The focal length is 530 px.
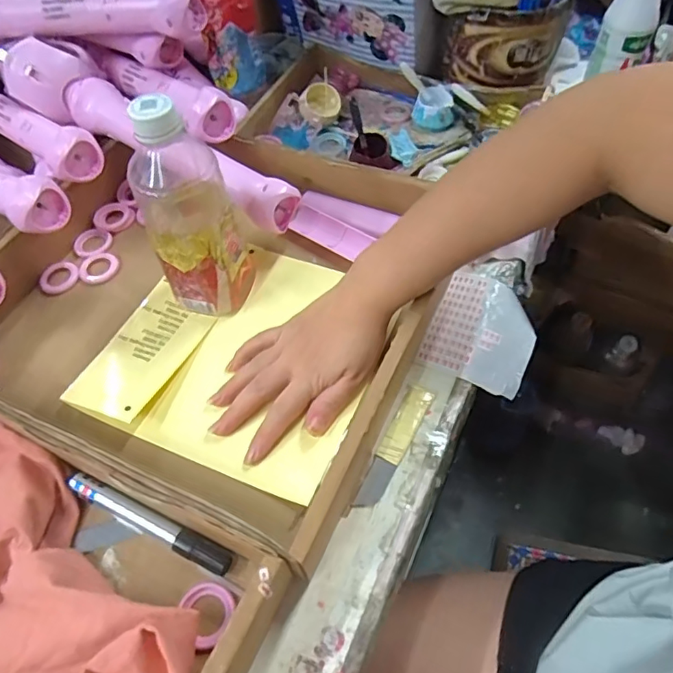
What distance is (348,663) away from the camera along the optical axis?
0.328 meters

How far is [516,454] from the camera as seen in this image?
1117mm

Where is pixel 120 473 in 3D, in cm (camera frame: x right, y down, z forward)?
(-14.1, 8.9, 34.8)

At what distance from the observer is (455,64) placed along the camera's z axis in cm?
59.8

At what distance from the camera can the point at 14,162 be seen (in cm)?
55.6

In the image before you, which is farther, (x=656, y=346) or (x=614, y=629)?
(x=656, y=346)

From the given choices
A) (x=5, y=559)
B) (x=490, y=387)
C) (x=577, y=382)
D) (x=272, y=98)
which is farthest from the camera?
(x=577, y=382)

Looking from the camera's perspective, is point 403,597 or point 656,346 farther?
point 656,346

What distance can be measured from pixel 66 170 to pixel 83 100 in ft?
0.296

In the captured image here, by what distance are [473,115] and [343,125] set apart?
0.148 metres

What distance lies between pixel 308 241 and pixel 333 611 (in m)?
0.318

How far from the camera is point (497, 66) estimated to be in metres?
0.574

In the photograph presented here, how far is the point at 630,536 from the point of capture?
1.007m

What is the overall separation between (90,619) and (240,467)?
0.425ft

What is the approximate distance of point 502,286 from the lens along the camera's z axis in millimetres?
483

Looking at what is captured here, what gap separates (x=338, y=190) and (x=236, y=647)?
1.338 feet

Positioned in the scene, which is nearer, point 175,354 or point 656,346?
point 175,354

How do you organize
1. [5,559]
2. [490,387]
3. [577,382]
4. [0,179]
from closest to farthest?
[5,559], [490,387], [0,179], [577,382]

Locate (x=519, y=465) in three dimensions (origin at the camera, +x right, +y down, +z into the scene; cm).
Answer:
(38.1, 26.7, 111.1)

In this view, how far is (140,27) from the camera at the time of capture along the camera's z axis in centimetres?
50.8

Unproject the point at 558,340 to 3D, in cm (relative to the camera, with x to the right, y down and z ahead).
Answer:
(39.9, 0.8, 95.9)

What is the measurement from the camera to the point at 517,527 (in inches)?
41.57

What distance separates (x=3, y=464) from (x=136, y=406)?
9.9cm
